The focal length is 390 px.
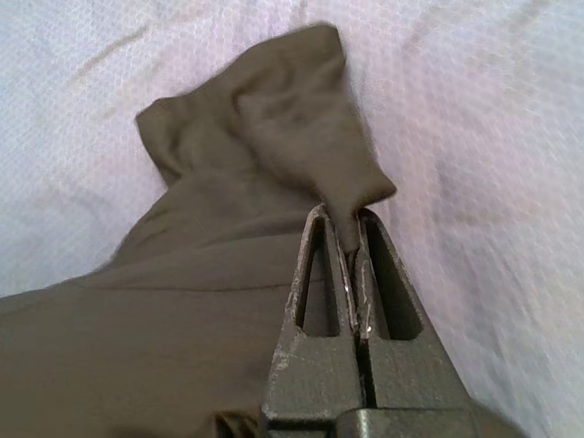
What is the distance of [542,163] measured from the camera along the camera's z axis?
212 millimetres

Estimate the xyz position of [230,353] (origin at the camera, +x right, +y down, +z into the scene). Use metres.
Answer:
(-0.031, 0.069, 0.203)

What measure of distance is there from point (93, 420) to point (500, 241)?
0.24 metres

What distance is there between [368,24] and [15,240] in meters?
0.30

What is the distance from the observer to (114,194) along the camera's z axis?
0.951 feet

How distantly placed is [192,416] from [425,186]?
0.594 ft

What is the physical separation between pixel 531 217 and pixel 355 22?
6.40 inches

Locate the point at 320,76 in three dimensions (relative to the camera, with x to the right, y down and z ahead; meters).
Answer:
(0.016, -0.080, 0.221)

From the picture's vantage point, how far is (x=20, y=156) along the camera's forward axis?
324 mm

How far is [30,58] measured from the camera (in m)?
0.34

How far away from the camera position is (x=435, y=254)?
0.740 ft

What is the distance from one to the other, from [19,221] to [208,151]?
183 mm

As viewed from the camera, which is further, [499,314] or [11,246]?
[11,246]

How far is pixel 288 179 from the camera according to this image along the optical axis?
0.20 metres

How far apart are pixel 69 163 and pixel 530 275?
31.9cm

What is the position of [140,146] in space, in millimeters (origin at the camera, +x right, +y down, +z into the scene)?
(-110, -53, 290)

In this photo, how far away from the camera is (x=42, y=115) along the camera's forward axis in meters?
0.32

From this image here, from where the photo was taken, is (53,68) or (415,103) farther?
(53,68)

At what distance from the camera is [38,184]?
309 mm

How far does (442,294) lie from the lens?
8.67 inches
